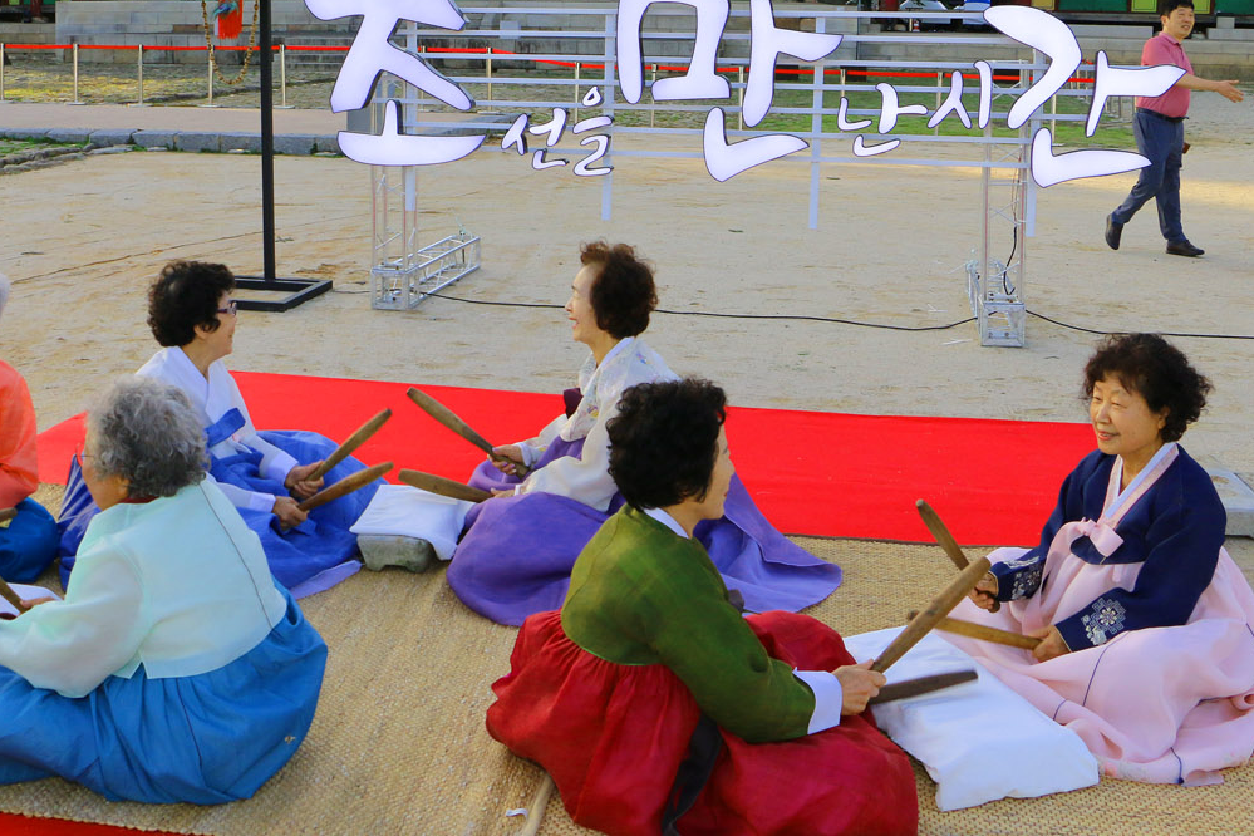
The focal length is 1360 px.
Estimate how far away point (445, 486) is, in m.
3.86
